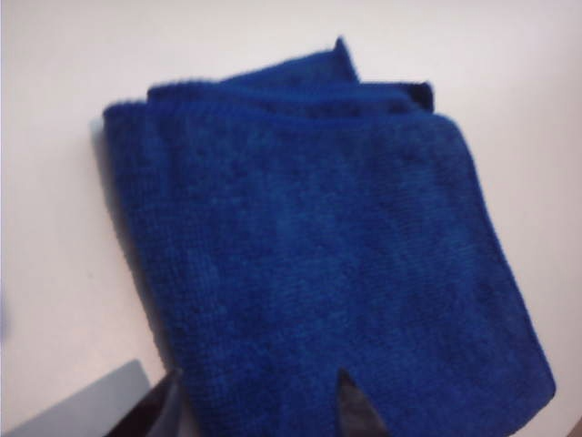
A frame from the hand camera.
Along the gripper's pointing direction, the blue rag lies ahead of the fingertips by 62 mm.
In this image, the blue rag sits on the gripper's right.
